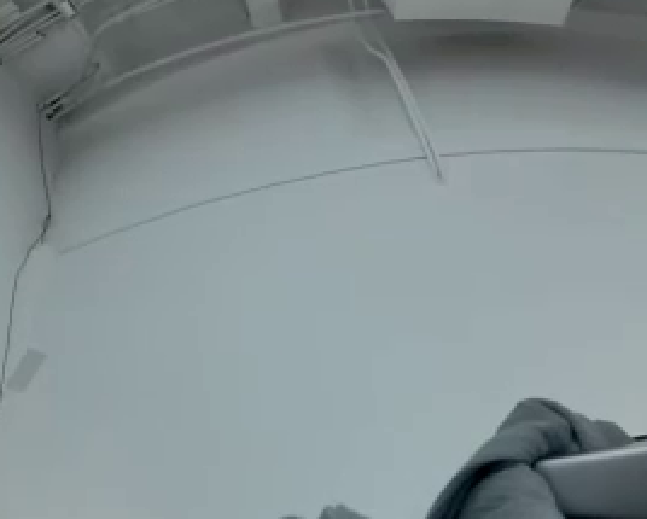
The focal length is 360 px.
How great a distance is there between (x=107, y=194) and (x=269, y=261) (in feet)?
3.050

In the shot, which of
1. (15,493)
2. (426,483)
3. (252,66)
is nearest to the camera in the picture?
(426,483)

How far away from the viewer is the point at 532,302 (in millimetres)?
1089

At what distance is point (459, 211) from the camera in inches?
50.70

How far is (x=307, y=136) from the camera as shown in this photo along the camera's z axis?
1.562 m

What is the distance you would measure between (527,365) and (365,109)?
47.38 inches

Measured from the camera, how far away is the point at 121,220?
150.1 cm

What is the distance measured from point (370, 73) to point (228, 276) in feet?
3.849

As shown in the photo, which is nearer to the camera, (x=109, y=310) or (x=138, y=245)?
(x=109, y=310)

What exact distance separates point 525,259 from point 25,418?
197.1 centimetres

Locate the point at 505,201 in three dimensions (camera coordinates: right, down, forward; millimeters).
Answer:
(647, -235, 1290)

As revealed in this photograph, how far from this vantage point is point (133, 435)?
1.023 metres

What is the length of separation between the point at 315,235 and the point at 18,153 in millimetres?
1495

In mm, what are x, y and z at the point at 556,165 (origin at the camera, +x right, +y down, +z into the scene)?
(899, -420, 1360)

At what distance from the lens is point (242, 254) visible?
130.9 cm

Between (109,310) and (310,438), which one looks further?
(109,310)

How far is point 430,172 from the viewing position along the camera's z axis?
138.8cm

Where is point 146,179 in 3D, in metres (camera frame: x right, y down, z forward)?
(-0.777, -0.389, 1.597)

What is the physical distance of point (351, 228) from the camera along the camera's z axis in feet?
4.274

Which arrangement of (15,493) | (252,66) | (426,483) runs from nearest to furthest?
(426,483) → (15,493) → (252,66)

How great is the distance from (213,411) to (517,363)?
962 millimetres

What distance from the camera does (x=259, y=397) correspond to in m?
1.040

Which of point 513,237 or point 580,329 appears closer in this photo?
point 580,329
